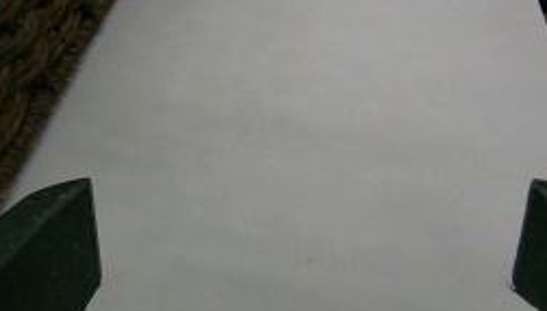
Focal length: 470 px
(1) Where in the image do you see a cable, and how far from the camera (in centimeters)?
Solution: not in frame
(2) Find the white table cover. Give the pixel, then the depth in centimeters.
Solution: column 315, row 125, 18.5 cm
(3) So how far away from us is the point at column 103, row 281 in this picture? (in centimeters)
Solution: 13.9
